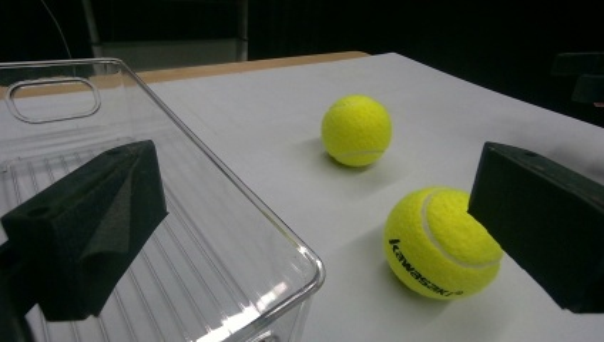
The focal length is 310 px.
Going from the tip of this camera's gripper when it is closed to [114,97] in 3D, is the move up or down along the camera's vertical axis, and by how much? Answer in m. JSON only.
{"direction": "up", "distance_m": 0.057}

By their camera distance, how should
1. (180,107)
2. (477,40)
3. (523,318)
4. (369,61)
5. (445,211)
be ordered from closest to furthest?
(445,211), (523,318), (180,107), (369,61), (477,40)

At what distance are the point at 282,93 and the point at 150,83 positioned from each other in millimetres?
175

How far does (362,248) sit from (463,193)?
78mm

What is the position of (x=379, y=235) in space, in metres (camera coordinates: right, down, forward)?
(0.058, 0.048, 0.231)

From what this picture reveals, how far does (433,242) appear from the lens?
0.160 metres

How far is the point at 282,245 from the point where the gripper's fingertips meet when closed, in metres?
0.041

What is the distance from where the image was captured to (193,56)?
1.613m

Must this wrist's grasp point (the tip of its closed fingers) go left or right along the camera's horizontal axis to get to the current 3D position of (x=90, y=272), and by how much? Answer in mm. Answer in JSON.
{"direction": "left", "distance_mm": 45}

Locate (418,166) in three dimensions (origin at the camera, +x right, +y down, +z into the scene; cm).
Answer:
(12.0, -0.6, 32.0)

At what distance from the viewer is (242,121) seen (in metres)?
0.348

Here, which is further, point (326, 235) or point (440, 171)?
point (440, 171)

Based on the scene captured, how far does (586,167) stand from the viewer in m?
0.366

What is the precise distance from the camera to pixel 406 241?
0.169 meters

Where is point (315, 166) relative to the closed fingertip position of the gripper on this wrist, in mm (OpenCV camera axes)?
(8, 0, 187)

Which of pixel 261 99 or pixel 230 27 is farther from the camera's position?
pixel 230 27

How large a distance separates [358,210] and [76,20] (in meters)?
1.483

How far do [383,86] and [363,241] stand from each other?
14.14 inches

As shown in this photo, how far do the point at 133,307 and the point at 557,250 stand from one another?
0.183 metres

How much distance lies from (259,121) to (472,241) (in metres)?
0.256

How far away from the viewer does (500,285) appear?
0.207 m

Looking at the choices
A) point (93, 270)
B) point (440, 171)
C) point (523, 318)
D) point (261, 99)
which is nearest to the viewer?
point (93, 270)

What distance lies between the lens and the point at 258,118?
359 millimetres

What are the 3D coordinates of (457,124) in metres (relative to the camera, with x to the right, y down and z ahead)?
(0.215, -0.064, 0.425)

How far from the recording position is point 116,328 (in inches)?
6.03

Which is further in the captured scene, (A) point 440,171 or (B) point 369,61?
(B) point 369,61

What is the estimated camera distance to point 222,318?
0.540ft
